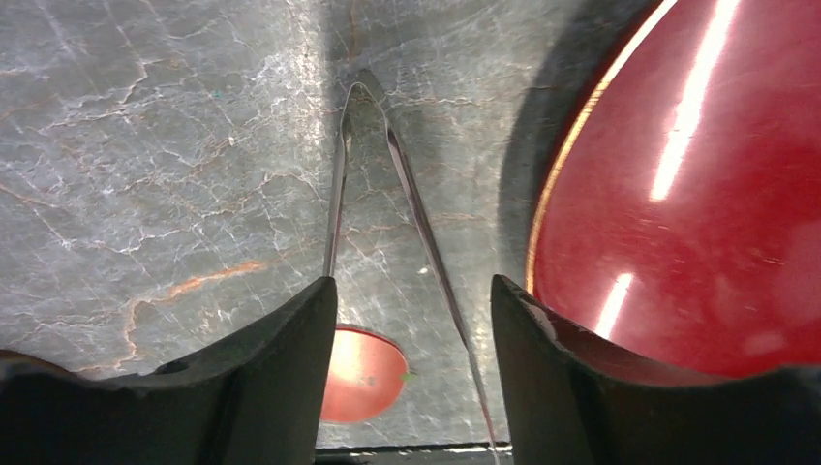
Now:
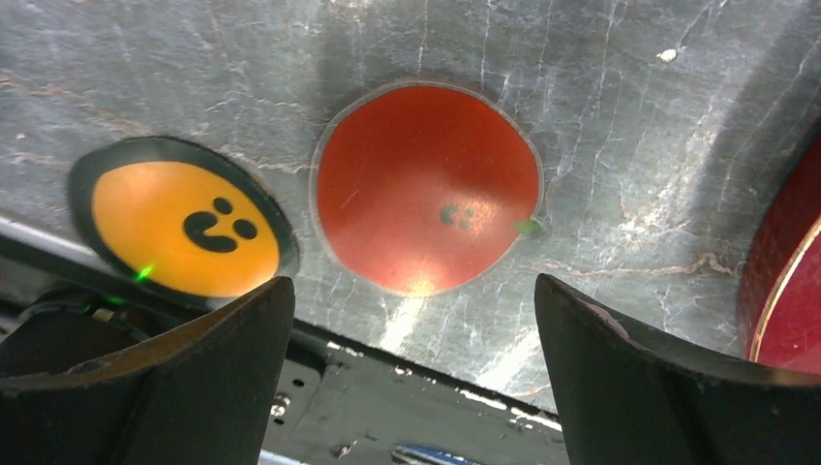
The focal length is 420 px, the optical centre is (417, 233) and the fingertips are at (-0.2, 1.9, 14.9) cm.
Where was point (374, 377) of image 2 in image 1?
[390, 463]
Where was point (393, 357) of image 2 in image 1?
[394, 447]
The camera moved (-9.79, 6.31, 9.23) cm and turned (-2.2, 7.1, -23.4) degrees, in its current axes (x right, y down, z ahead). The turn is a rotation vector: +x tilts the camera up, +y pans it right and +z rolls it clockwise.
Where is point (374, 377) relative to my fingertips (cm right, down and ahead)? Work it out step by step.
Same point in image 1: (390, 463)
Lens distortion: small
Corrected for the turn = (390, 463) rotated by (2.2, -7.1, 23.4) degrees = (252, 409)
Parallax in x = 252 - 374 = -122 px
Pixels from centre = 252 - 417 = -165 px
Depth = (focal length * move right - pixels from centre * move ahead) / parallax = (420 * (-9.79) - (-165) * 9.23) / (-122) = (-4111.8 - (-1522.95)) / (-122) = -2588.85 / (-122) = 21.2 cm
Right of the camera = (x - centre x) * depth / focal length = (374 - 417) * 21.2 / 420 = -2.2 cm
Down from the camera = (y - centre y) * depth / focal length = (377 - 233) * 21.2 / 420 = 7.3 cm
From the fingertips = (right, down, depth) - fingertips = (-2.2, 7.3, 21.2) - (-0.2, 1.9, 14.9) = (-2.0, 5.4, 6.3) cm
Between the fingers? no
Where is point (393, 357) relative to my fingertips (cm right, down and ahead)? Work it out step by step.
Same point in image 1: (394, 447)
Lens distortion: small
Corrected for the turn = (394, 447) rotated by (2.2, -7.1, 23.4) degrees = (262, 396)
Parallax in x = 262 - 393 = -131 px
Pixels from centre = 262 - 417 = -155 px
Depth = (focal length * move right - pixels from centre * move ahead) / parallax = (420 * (-9.79) - (-155) * 9.23) / (-131) = (-4111.8 - (-1430.65)) / (-131) = -2681.15 / (-131) = 20.5 cm
Right of the camera = (x - centre x) * depth / focal length = (393 - 417) * 20.5 / 420 = -1.2 cm
Down from the camera = (y - centre y) * depth / focal length = (357 - 233) * 20.5 / 420 = 6.1 cm
From the fingertips = (right, down, depth) - fingertips = (-1.2, 6.1, 20.5) - (-0.2, 1.9, 14.9) = (-1.0, 4.2, 5.6) cm
Between the fingers? no
